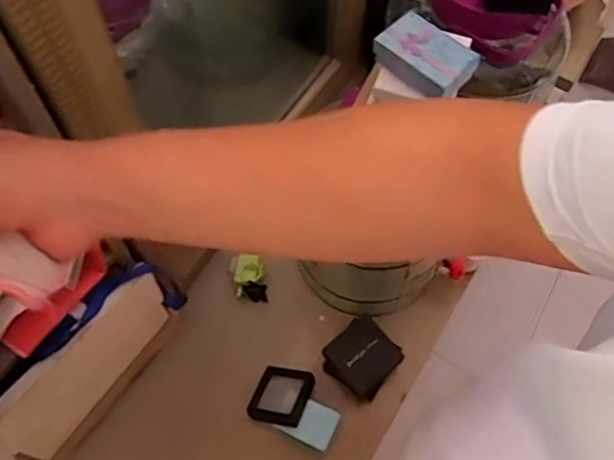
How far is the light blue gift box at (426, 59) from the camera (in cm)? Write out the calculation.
Opposite edges: (385, 28), (465, 85)
Real size ≈ 8.7 cm
Apparent size = √((465 - 385)² + (85 - 28)²) = 98 px
Focal length ≈ 600 px
Distance = focal length × real size / apparent size = 600 × 8.7 / 98 = 53.3 cm
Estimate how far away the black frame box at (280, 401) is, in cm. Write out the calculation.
Opposite edges: (293, 369), (268, 425)
Real size ≈ 8.2 cm
Apparent size = √((293 - 268)² + (425 - 369)²) = 61 px
Distance = focal length × real size / apparent size = 600 × 8.2 / 61 = 80.7 cm
